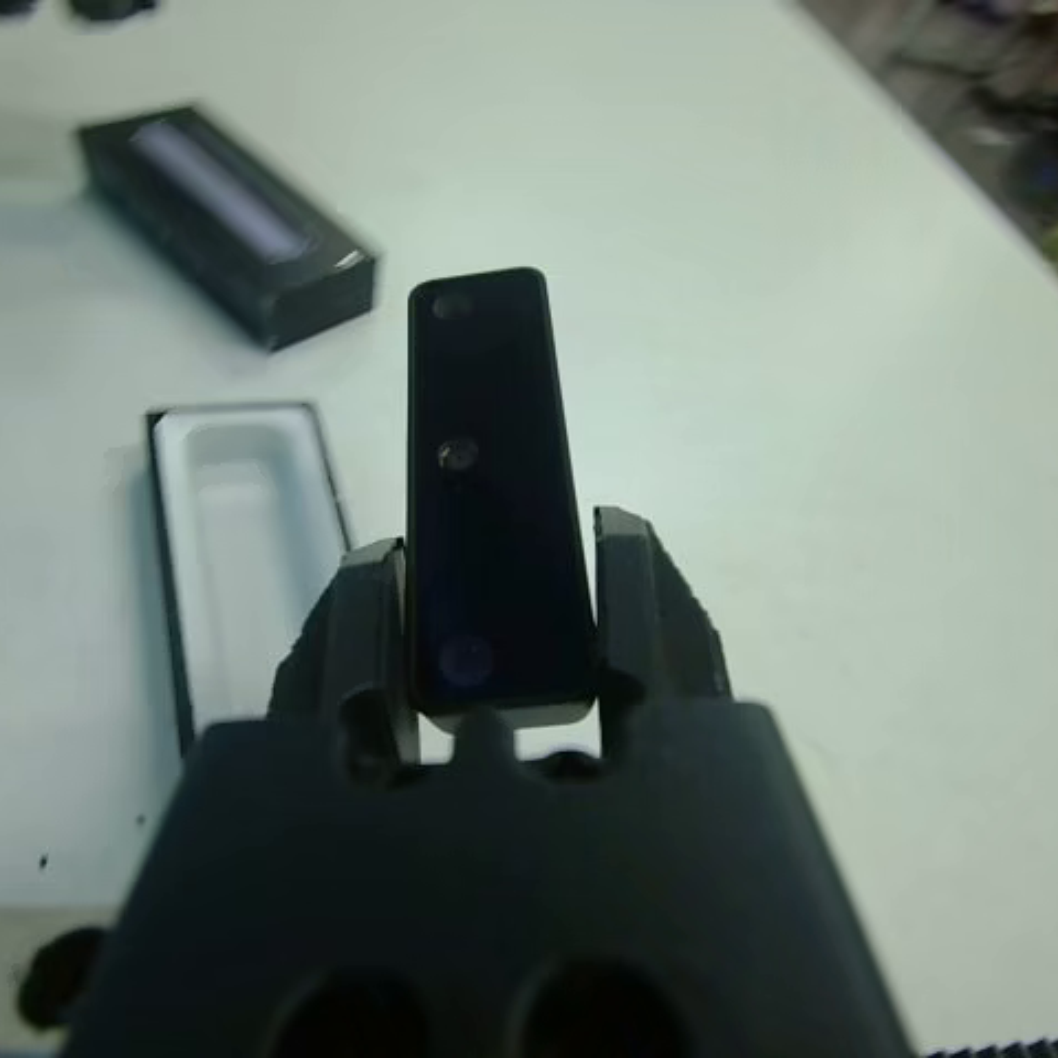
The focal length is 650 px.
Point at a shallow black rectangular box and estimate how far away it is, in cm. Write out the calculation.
Pixel: (281, 265)
Endpoints: (124, 119), (340, 321)
Span in pixels = sqrt((340 - 124)^2 + (321 - 119)^2) = 296 px
Physical span ≈ 11.3 cm
Depth = focal length * physical span / span in pixels = 650 * 11.3 / 296 = 24.8 cm
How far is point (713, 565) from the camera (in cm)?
24.1
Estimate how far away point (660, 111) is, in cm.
42.9
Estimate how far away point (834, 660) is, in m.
0.232
